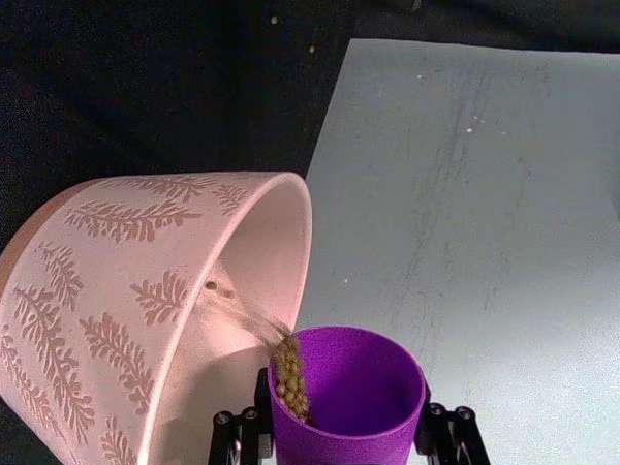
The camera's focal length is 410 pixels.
Q: camera to the cup at [343, 396] distance pls
A: 165mm.
Q: Need to know the nearer one: the spot at [95, 115] or the spot at [109, 323].
A: The spot at [109, 323].
Q: Please compute the straight-line distance between the spot at [95, 115] and the cup at [343, 396].
A: 147mm.
Q: Please report how much more distance separates the camera from the spot at [371, 144] than from the spot at [531, 455].
A: 141mm.
